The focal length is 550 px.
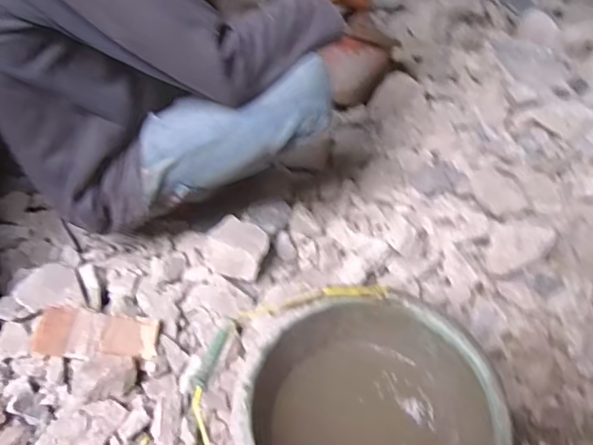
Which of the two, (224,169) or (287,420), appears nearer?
(287,420)

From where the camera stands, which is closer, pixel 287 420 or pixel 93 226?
pixel 287 420

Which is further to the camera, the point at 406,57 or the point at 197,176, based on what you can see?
the point at 406,57

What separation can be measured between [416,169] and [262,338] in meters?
0.61

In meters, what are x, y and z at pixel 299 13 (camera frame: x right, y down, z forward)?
(0.004, -0.285, 0.748)

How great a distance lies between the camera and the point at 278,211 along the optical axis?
1.01m

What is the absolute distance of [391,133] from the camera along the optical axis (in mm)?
1209

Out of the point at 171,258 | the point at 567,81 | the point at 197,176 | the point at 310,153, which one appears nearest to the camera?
the point at 197,176

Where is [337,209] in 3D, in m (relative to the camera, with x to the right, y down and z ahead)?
(0.081, -0.026, 1.090)

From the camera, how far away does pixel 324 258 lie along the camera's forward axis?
98.5cm

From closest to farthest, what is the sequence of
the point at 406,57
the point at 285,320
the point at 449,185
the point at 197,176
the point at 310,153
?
the point at 285,320, the point at 197,176, the point at 449,185, the point at 310,153, the point at 406,57

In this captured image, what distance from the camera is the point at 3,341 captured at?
854mm

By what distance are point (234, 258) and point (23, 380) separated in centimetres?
37.0

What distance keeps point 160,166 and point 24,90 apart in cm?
19.8

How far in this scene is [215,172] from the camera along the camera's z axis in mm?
797

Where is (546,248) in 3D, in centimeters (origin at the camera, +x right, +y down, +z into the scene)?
(42.8, 4.5, 94.1)

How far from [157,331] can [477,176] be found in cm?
65.9

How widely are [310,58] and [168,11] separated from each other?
0.662ft

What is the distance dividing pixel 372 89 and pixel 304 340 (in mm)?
778

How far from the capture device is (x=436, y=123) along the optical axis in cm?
120.0

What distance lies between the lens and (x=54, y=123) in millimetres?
766

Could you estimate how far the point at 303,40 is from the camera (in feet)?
2.43

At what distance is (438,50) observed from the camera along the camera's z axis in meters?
1.43
